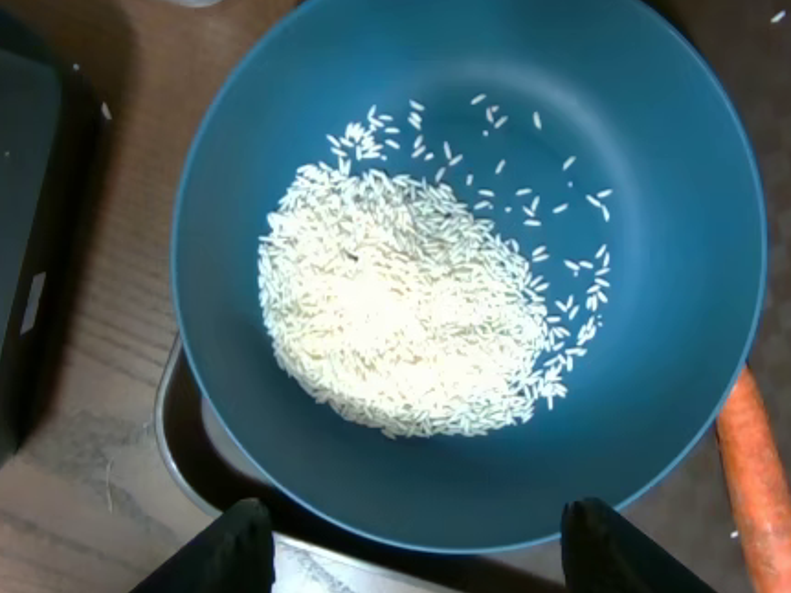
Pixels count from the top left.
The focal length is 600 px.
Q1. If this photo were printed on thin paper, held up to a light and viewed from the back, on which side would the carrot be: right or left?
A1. left

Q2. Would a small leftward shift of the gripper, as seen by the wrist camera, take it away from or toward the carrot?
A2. away from

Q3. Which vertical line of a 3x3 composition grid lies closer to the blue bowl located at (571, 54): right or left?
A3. right

